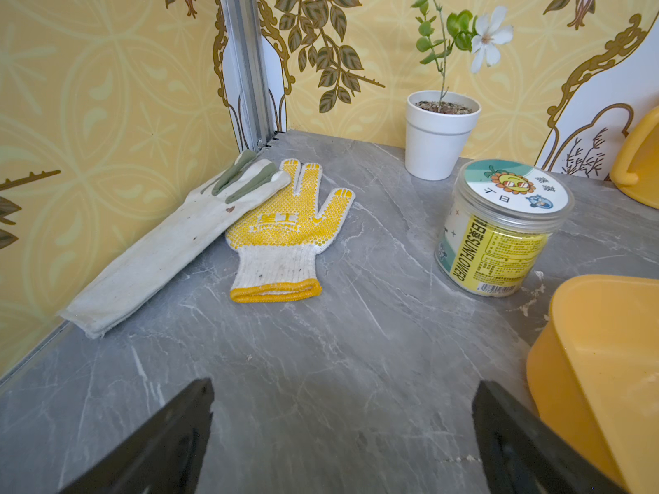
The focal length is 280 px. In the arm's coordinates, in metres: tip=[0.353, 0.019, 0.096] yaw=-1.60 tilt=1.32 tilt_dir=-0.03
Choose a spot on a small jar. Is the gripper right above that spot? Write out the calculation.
Small jar: pixel (511, 201)
Going straight down, the gripper lands at: (336, 465)
Offset right in the picture ≈ 0.120 m
Offset up in the picture ≈ 0.124 m
Picture right, in the arm's axes = (cos(yaw), sin(yaw)) = (cos(-1.60), sin(-1.60)) = (-0.029, -1.000)
Picture up, in the arm's axes = (-sin(yaw), cos(yaw)) = (1.000, -0.029)
Move = offset right · picture right + offset up · picture up = 0.120 · (-0.029, -1.000) + 0.124 · (1.000, -0.029) = (0.121, -0.124) m
New position = tip + move = (0.353, 0.019) + (0.121, -0.124) = (0.474, -0.105) m
Length of the move = √(0.121² + (-0.124)²) = 0.173 m
Lined up (within 0.02 m)? 0.173 ≥ 0.02, so no
